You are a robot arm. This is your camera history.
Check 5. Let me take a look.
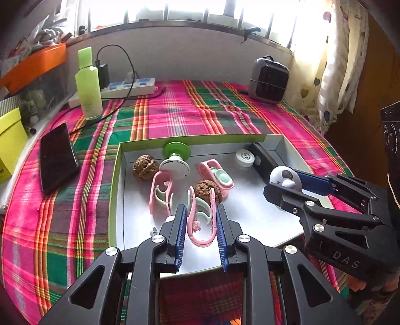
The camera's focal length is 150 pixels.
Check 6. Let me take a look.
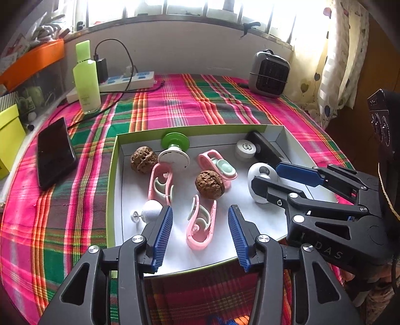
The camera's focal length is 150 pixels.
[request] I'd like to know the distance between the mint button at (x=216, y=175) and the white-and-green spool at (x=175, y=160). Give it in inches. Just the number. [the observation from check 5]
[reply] 1.8
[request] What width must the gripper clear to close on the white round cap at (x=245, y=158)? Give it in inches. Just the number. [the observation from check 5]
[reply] 1.0
